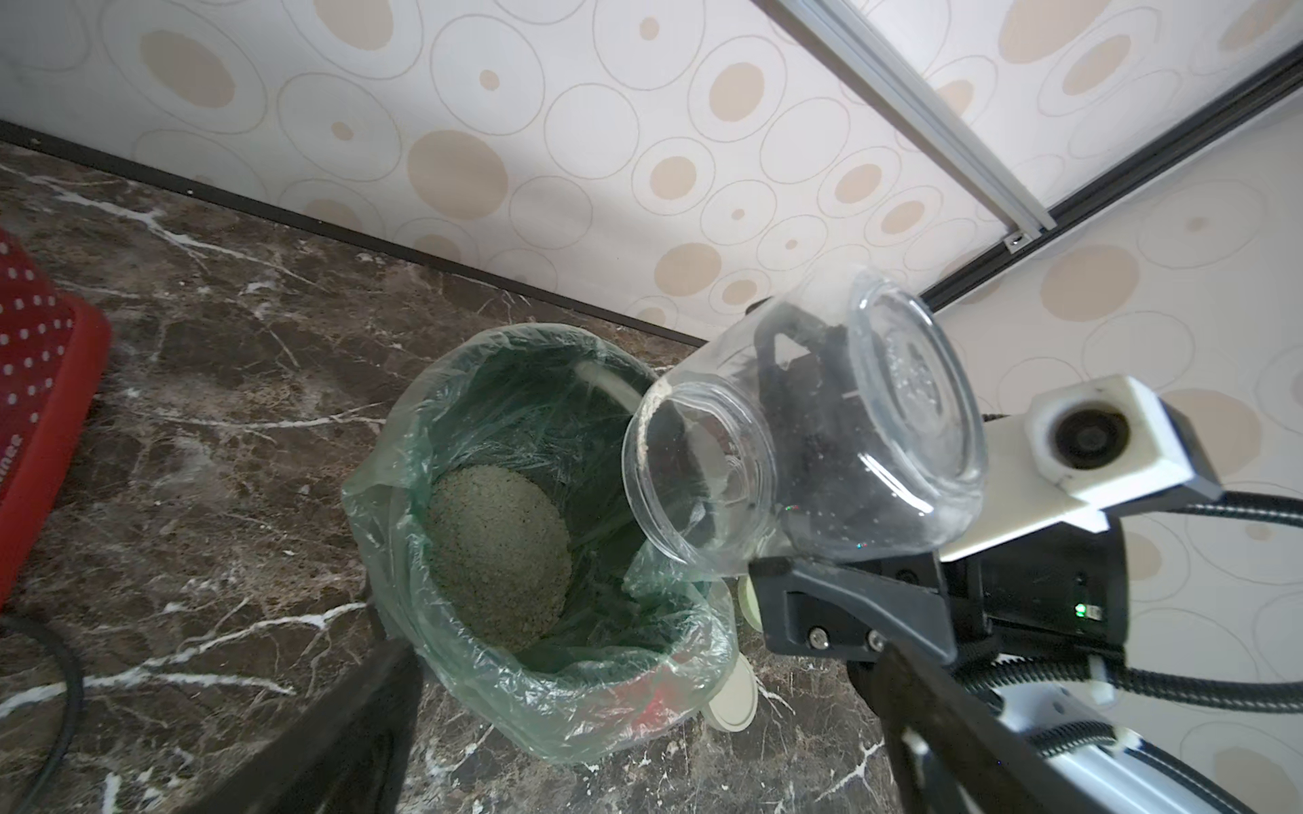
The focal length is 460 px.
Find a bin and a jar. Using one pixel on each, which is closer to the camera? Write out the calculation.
Bin: at (393, 492), depth ~ 20.7 cm
Jar: at (805, 430), depth ~ 11.7 cm
Depths: 11.7 < 20.7
Closer to the camera: jar
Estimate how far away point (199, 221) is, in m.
0.436
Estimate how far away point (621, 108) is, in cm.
48.2
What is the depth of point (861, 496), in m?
0.114
